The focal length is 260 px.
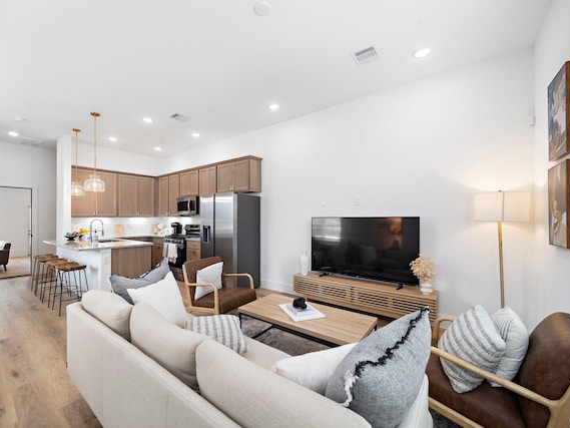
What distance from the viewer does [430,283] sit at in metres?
3.34

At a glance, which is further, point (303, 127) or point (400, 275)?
point (303, 127)

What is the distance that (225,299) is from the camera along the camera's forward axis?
9.61 feet

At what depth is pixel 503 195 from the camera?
2.70m

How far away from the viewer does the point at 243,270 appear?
4.68 m

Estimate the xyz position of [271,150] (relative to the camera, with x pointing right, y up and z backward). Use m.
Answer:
(-0.26, 1.18, -4.92)

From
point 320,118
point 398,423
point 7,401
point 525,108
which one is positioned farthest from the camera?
point 320,118

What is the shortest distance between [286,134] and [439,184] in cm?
257

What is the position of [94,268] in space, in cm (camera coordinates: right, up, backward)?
(-298, -84, -394)

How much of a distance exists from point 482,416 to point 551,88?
98.7 inches

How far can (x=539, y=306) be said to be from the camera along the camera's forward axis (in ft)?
8.60

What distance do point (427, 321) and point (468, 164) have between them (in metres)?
2.64

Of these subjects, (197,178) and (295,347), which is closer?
(295,347)

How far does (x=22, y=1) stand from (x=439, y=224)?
4.59 m

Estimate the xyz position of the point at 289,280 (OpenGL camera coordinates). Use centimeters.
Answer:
(5, -116, -462)

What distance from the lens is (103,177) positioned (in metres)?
5.95

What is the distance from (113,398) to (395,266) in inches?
124

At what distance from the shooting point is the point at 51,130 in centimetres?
489

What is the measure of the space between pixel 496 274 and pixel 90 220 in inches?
299

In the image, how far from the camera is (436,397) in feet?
5.14

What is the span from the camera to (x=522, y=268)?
2.89m

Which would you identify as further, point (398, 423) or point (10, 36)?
point (10, 36)

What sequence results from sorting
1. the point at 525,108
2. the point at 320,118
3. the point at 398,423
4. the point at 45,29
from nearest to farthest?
the point at 398,423
the point at 45,29
the point at 525,108
the point at 320,118
